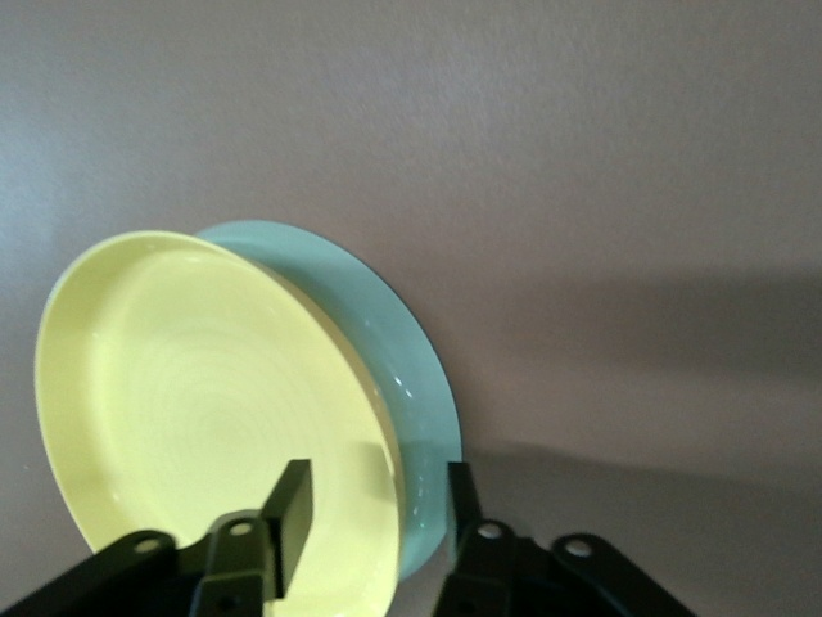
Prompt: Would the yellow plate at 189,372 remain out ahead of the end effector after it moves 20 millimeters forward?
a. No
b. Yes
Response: b

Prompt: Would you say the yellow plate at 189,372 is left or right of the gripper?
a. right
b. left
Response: b

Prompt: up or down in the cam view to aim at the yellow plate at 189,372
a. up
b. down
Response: a

